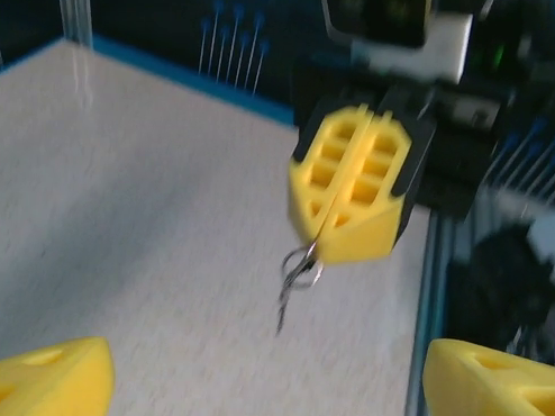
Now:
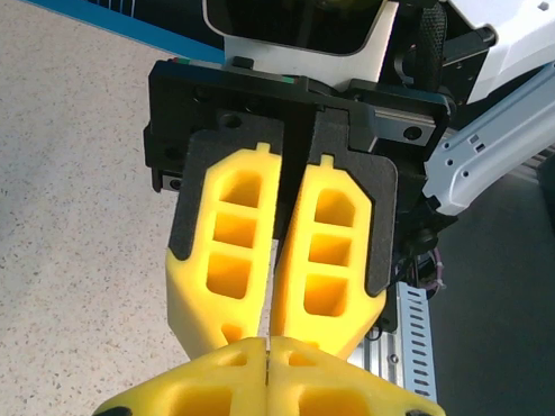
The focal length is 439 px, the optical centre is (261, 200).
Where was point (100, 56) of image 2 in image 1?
[224, 124]
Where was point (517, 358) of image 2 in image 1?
out of view
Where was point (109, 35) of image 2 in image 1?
[233, 107]
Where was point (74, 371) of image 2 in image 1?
[175, 391]
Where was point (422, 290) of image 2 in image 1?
hidden
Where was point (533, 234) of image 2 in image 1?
out of view
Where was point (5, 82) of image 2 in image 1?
[146, 140]
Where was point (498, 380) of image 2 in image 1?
out of view
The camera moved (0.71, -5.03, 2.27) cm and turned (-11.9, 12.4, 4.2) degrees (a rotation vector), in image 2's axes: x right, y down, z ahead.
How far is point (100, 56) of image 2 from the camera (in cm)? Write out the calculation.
In image 1: (224, 124)
Lens distortion: small
Corrected for the turn = (224, 124) rotated by (11.9, -12.4, -4.2) degrees = (109, 26)
Disparity in y = 26 − 56 = -30 px
Pixels from centre = 26 − 200 = -174 px
Depth = (focal length × move down − pixels from centre × move ahead) / disparity = (439 × (-5.03) − (-174) × 2.27) / (-30) = (-2208.17 − (-394.98)) / (-30) = -1813.19 / (-30) = 60.4 cm
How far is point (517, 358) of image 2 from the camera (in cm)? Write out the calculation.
In image 1: out of view, so can't triangulate
Depth by eye ≈ 54.6 cm
